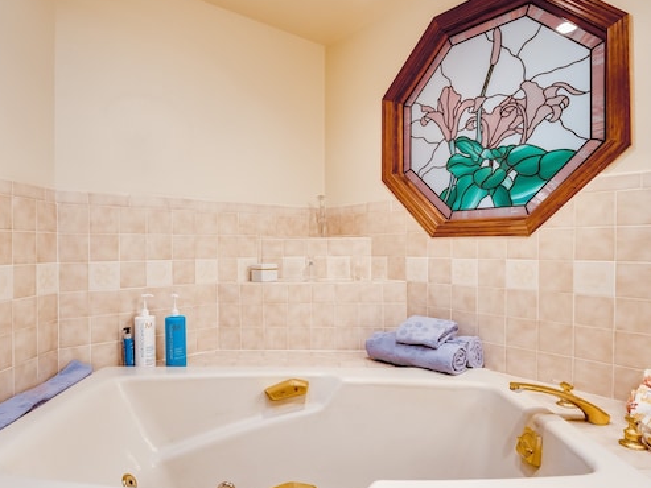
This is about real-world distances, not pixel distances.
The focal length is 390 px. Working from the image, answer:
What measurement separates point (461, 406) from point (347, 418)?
1.33 feet

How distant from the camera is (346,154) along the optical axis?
87.4 inches

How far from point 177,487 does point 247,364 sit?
19.6 inches

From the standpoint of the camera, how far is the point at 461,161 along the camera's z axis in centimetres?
179

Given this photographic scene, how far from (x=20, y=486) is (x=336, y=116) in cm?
210

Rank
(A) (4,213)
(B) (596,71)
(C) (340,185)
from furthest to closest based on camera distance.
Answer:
(C) (340,185) > (B) (596,71) > (A) (4,213)

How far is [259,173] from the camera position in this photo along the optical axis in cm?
208

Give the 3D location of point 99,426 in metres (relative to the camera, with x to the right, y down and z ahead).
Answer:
(-0.75, 0.60, 1.19)

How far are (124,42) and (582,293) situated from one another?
6.63ft

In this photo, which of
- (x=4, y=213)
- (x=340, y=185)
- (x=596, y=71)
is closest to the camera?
(x=4, y=213)

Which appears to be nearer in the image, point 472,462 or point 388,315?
point 472,462

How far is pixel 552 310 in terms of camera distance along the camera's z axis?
1455 mm

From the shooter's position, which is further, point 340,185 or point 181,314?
point 340,185

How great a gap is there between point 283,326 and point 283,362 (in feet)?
0.71

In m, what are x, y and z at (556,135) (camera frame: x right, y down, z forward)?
(0.83, -0.39, 1.51)

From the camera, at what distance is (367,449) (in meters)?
1.43

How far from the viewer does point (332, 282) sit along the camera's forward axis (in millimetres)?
1882

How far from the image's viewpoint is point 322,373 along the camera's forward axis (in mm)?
1496

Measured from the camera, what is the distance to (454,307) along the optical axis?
5.65ft

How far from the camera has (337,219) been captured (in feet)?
7.37

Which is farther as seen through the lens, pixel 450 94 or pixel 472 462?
pixel 450 94

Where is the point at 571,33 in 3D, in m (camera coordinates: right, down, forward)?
(0.85, -0.74, 1.47)

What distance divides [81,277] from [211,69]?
3.84 feet
